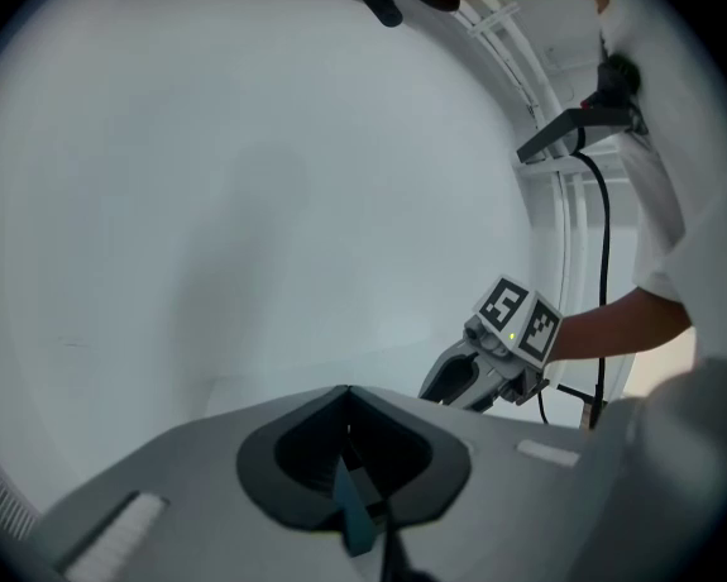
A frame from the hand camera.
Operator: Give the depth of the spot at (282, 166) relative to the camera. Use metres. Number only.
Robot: 0.400
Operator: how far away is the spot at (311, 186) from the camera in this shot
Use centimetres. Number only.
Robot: 44.0
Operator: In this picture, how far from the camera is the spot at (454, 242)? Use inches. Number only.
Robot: 25.7
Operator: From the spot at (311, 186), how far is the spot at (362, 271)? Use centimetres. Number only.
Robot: 26.0
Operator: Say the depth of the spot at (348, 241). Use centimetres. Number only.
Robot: 49.8
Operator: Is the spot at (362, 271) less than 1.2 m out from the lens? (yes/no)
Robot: yes
